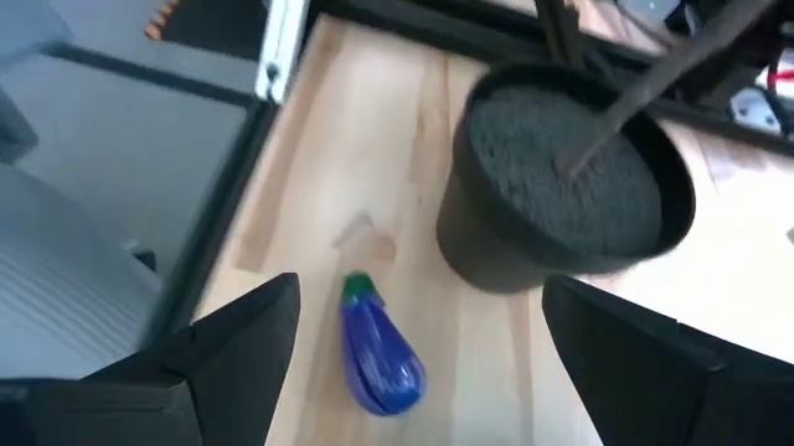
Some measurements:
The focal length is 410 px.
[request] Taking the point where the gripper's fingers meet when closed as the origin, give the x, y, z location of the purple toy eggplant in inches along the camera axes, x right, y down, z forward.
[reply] [-0.7, 1.7, 3.2]
